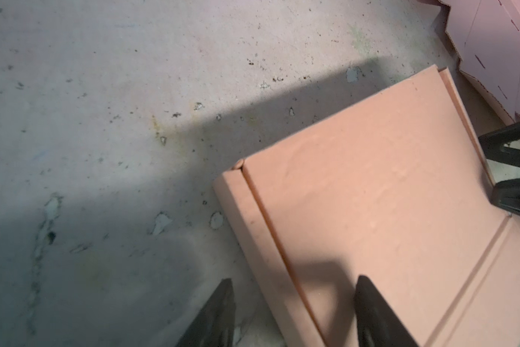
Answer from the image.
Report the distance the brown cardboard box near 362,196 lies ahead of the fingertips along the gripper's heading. 3 cm
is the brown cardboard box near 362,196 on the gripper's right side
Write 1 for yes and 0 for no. 1
